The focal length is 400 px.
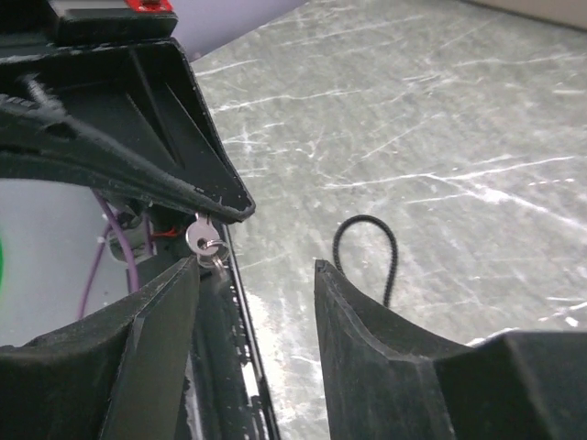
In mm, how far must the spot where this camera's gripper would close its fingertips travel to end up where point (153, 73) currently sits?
92

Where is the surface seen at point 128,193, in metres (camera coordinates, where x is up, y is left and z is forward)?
(0.011, 0.067, 0.157)

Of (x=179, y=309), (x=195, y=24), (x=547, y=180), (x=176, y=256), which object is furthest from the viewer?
(x=195, y=24)

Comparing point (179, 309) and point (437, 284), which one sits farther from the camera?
point (437, 284)

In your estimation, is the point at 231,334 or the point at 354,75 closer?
the point at 231,334

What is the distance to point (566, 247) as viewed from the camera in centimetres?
34.7

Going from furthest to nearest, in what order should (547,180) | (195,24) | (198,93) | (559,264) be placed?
(195,24)
(547,180)
(559,264)
(198,93)

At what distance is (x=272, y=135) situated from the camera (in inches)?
19.42

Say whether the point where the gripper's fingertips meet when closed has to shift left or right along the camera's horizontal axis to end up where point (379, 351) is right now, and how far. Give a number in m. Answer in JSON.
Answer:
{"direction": "right", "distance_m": 0.029}

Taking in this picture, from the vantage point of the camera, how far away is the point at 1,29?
122mm

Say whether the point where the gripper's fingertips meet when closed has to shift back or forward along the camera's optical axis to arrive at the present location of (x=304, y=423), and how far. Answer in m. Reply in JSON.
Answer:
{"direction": "forward", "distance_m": 0.196}

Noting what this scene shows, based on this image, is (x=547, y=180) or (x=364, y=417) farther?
(x=547, y=180)

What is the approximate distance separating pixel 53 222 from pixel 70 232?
1.63 inches

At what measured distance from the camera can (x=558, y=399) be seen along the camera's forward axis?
0.103 feet

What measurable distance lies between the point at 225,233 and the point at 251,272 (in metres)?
0.064

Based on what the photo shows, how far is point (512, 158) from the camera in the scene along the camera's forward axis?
39.4 centimetres

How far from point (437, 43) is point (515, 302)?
12.27 inches

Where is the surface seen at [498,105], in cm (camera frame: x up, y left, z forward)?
(11.8, -21.1, 42.2)

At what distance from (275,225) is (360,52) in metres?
0.253

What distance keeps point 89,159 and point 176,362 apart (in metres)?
0.079

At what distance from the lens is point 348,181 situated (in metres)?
0.435

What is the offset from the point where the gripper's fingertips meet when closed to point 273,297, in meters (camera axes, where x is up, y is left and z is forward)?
(-0.060, 0.006, 0.254)

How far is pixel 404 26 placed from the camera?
1.660 ft

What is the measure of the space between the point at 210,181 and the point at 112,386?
107 millimetres

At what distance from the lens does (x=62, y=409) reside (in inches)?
2.10

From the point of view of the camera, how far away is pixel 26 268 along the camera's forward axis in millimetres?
514

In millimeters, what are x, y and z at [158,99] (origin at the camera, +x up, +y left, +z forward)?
(50, 57, 162)
